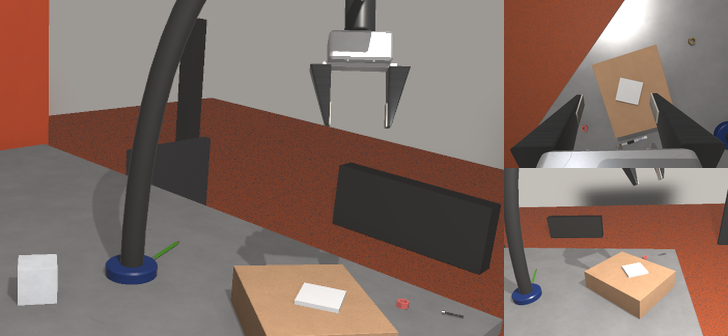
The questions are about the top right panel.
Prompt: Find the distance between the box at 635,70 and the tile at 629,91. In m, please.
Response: approximately 0.061 m

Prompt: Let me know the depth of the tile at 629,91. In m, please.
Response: approximately 0.442 m

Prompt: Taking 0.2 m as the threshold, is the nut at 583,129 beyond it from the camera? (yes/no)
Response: yes

